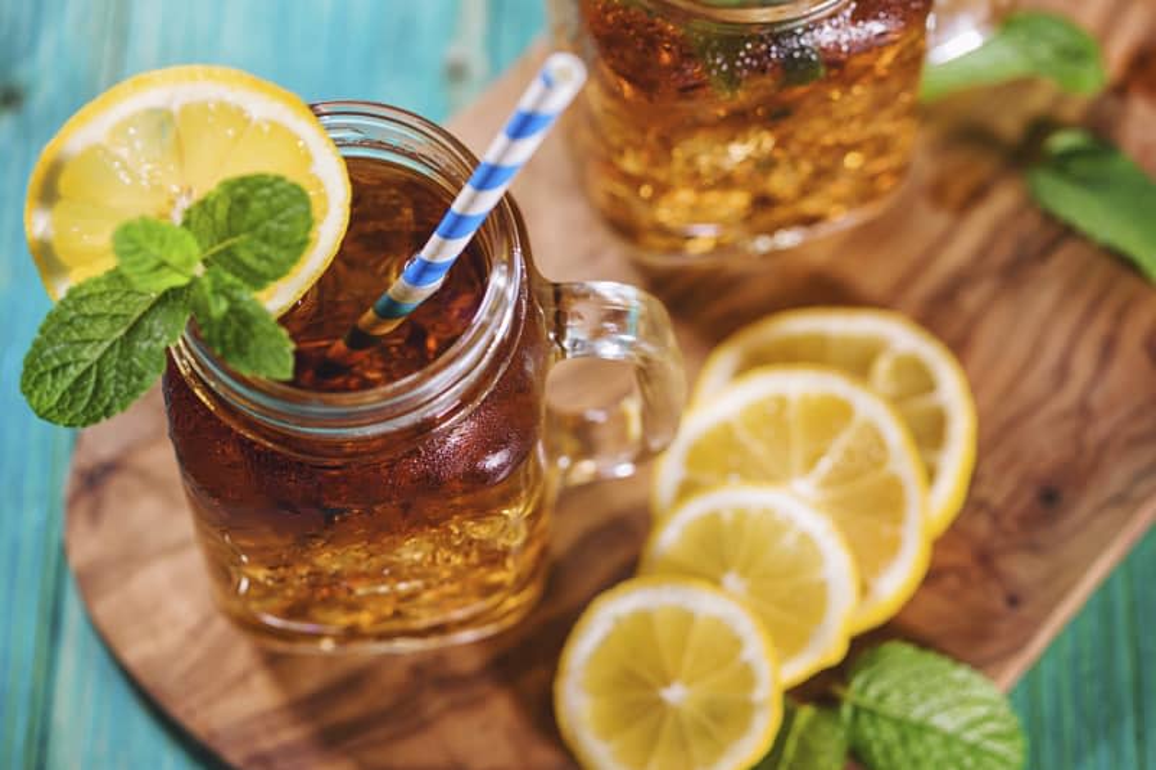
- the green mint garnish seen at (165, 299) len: 6.9 cm
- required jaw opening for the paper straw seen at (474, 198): 0.7 cm
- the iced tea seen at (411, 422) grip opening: 8.9 cm
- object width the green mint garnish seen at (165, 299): 4.1 cm
